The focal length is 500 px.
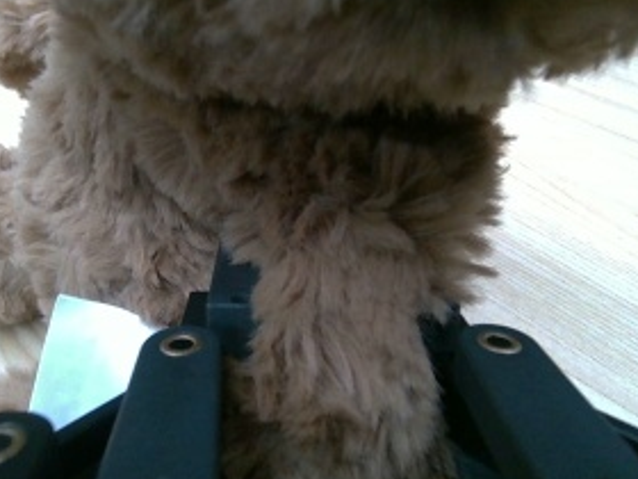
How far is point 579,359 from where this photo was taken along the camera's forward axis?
0.622 ft

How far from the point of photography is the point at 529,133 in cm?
28.2

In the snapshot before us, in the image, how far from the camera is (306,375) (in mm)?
71

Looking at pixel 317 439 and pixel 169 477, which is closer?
pixel 169 477

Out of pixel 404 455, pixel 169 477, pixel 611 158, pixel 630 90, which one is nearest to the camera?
pixel 169 477

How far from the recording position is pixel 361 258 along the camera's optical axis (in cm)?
7.6

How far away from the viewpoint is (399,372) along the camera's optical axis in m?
0.07

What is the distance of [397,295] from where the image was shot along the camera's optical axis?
0.07 meters

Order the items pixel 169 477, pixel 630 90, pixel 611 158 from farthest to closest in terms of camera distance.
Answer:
pixel 630 90, pixel 611 158, pixel 169 477

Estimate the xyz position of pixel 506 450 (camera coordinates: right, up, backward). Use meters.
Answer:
(0.021, -0.024, -0.058)

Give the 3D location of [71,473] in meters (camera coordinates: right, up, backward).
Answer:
(-0.032, -0.030, -0.062)

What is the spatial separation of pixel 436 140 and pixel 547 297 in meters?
0.15

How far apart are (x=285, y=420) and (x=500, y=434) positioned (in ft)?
0.09

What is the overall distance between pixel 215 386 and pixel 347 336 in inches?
0.81

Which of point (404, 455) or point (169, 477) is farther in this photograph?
point (404, 455)

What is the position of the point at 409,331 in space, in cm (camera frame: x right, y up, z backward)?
(1.3, -1.3, -7.4)

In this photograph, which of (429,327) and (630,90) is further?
(630,90)

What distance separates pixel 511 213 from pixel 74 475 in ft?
0.71

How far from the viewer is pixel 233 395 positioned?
2.94 inches

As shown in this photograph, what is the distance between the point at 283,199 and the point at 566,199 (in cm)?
20.9

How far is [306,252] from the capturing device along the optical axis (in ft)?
0.25

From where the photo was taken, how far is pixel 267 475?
7.2 cm

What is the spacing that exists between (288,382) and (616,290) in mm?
188
